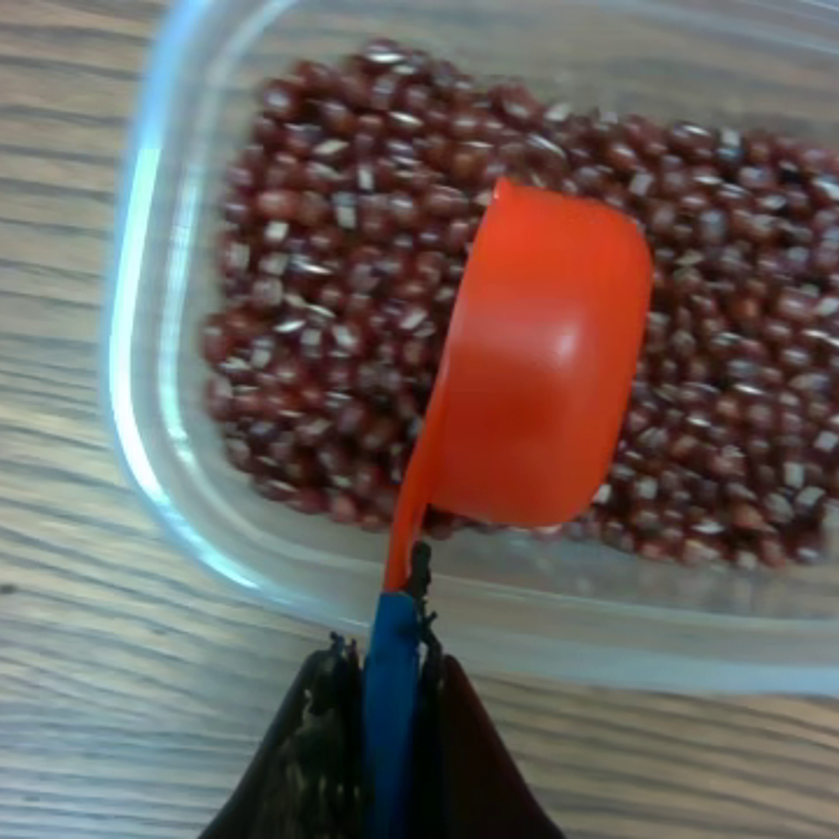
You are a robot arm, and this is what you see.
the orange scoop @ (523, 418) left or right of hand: Right
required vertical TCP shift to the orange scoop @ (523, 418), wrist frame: Up 2.1 centimetres
